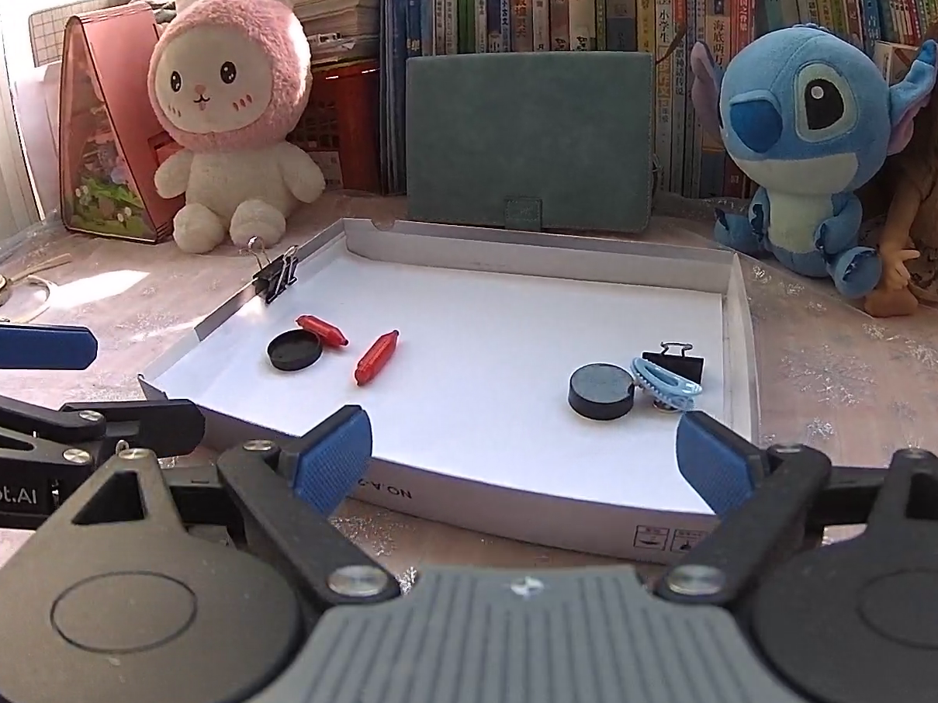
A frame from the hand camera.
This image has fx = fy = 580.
A crop window starts centred on the image; to bring it closer to the hair clip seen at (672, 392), should it slide left or right?
Right.
Suppose the arm on whichever side of the frame is closer handles the hair clip. Is that the right-side arm?
Yes.
